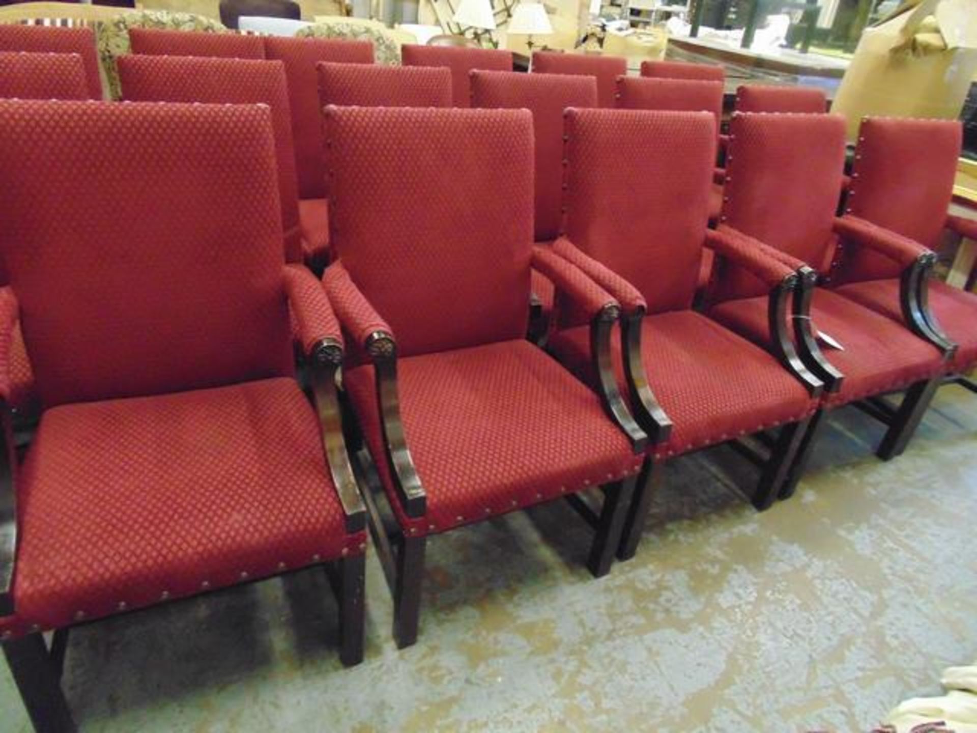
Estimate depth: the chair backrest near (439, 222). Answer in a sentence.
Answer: It's about 1.92 meters away.
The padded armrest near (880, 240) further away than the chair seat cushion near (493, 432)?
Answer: yes
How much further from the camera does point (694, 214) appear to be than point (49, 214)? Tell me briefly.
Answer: Approximately 0.72 meters.
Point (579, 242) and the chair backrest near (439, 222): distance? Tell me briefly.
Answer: About 0.43 meters.
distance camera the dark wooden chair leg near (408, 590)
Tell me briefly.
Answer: 1.72 meters or so.
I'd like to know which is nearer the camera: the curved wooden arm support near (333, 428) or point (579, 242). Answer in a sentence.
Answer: Pretty sure it's the curved wooden arm support near (333, 428).
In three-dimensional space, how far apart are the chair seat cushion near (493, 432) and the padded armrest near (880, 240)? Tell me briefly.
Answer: Just about 1.55 meters.
